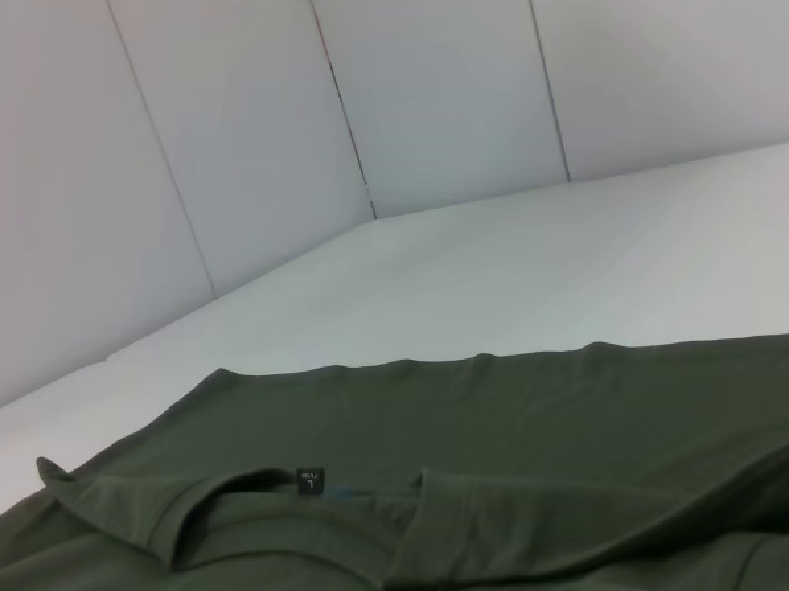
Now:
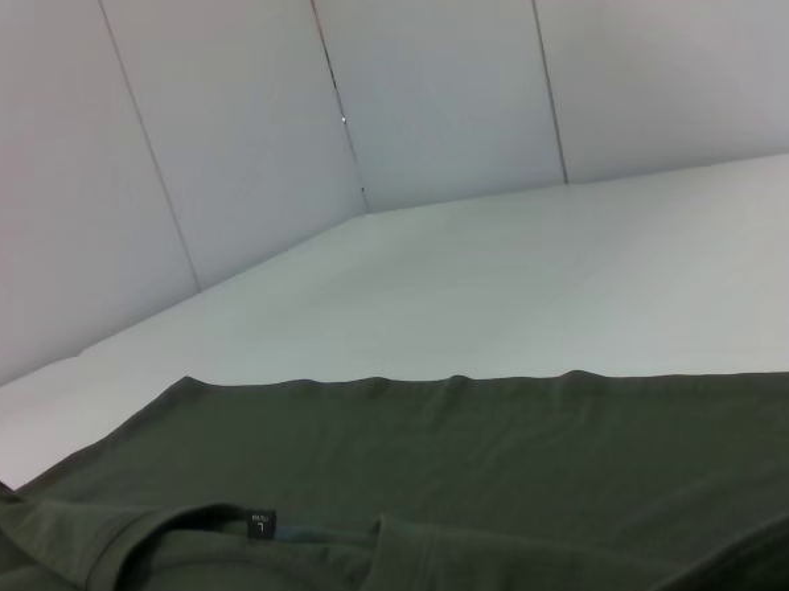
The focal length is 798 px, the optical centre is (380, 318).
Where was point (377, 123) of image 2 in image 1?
[385, 131]
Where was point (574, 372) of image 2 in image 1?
[594, 344]
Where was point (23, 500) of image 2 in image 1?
[77, 480]
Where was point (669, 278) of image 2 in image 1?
[677, 259]
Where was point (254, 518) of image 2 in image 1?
[304, 476]
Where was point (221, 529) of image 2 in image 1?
[271, 490]
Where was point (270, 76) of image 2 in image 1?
[280, 88]
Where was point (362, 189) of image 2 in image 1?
[372, 196]
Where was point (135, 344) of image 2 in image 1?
[162, 346]
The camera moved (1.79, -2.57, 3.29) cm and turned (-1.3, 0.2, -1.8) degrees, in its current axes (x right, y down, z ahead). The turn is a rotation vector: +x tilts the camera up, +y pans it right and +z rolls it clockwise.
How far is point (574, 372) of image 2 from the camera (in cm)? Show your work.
Same point in image 1: (594, 344)
Lens distortion: small
Without the rotation = (594, 344) rotated by (1.3, -0.2, 1.8) degrees = (590, 333)
Parallax in y = 333 - 372 = -39 px
Pixels from centre = 333 - 318 = 15 px
Depth = (focal length * move down - pixels from centre * move ahead) / parallax = (798 * (-2.57) - 15 * 3.29) / (-39) = (-2050.86 - 49.35) / (-39) = -2100.21 / (-39) = 53.9 cm
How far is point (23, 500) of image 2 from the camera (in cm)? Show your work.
Same point in image 1: (77, 480)
Lens distortion: small
Without the rotation = (77, 480) rotated by (1.3, -0.2, 1.8) degrees = (70, 452)
Parallax in y = 452 - 500 = -48 px
Pixels from centre = 452 - 318 = 134 px
Depth = (focal length * move down - pixels from centre * move ahead) / parallax = (798 * (-2.57) - 134 * 3.29) / (-48) = (-2050.86 - 440.86) / (-48) = -2491.72 / (-48) = 51.9 cm
